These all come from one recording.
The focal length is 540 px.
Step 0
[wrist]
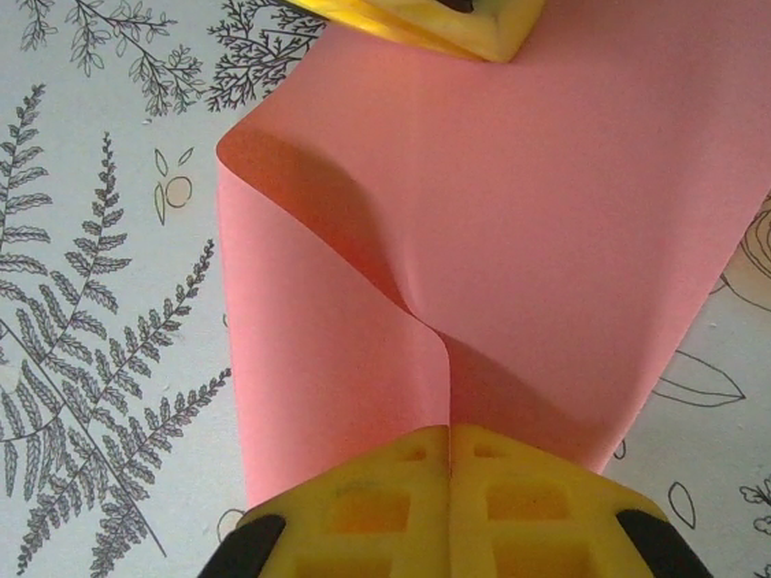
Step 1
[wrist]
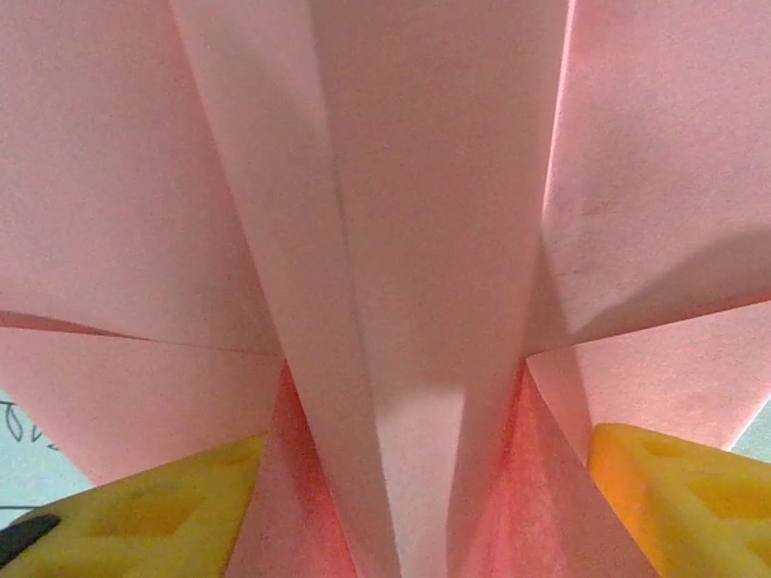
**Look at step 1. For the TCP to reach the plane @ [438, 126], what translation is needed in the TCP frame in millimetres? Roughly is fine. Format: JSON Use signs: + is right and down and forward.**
{"right_mm": -2, "down_mm": -57, "forward_mm": 0}

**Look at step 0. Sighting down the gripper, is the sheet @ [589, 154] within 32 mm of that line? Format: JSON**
{"value": false}

